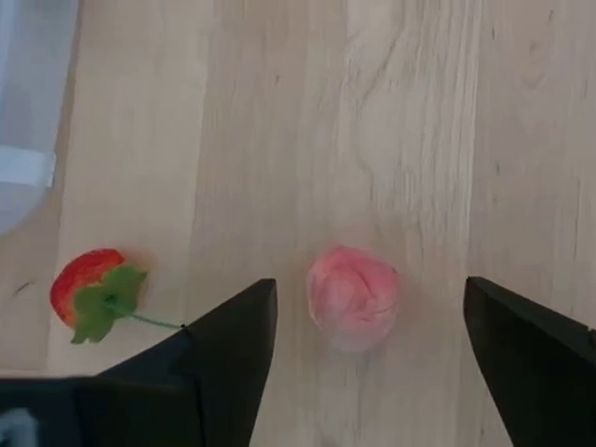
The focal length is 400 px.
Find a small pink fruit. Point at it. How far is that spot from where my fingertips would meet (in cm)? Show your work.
Where the fingertips would meet: pixel (367, 294), depth ≈ 10.9 cm
Small pink fruit: pixel (353, 296), depth ≈ 11.3 cm
Forward = object depth - fingertip depth = 11.3 - 10.9 = 0.4 cm
Right of the fingertips ≈ -0.4 cm
Down from the fingertips ≈ 0.1 cm
Distance = sqrt(forward^2 + right^2 + down^2) = sqrt(0.4^2 + (-0.4)^2 + 0.1^2) = 0.6 cm
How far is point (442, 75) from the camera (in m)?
0.140
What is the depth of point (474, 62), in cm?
14.0
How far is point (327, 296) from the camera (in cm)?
11.6
